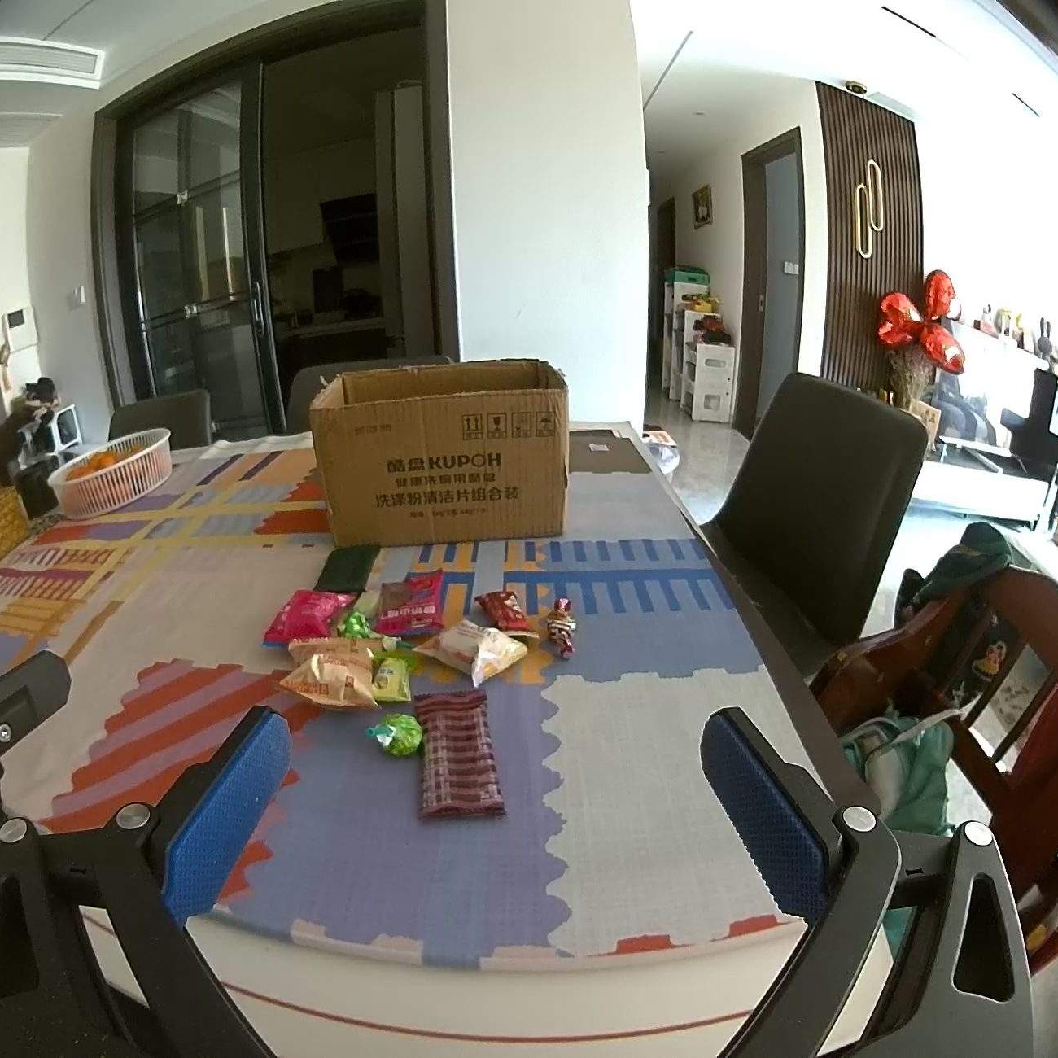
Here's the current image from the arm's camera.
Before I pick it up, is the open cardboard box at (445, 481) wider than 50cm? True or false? false
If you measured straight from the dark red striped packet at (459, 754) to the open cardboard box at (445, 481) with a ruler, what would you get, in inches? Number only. 10.2
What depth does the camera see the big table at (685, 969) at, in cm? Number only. 15.8
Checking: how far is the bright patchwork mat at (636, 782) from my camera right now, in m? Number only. 0.256
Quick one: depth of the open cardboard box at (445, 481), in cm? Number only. 45.4
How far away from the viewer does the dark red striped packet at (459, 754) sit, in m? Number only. 0.270
